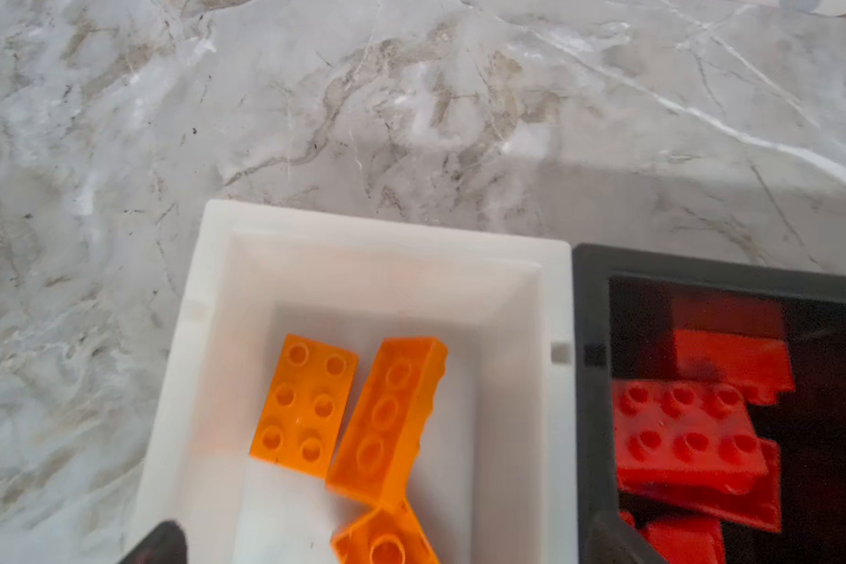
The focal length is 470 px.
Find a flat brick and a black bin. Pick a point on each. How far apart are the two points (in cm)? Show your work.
Flat brick: at (302, 399), depth: about 19.0 cm
Black bin: at (586, 275), depth: about 14.9 cm
Offset in the image plane: about 10.8 cm
Depth offset = 19.0 - 14.9 = 4.1 cm
Total distance = sqrt(offset in the image plane^2 + depth offset^2) = sqrt(10.8^2 + 4.1^2) = 11.6 cm
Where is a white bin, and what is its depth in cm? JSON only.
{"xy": [186, 347], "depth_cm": 13.9}
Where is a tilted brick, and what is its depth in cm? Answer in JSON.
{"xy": [386, 420], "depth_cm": 18.2}
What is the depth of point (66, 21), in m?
0.263
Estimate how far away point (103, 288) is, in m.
0.222
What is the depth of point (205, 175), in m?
0.241
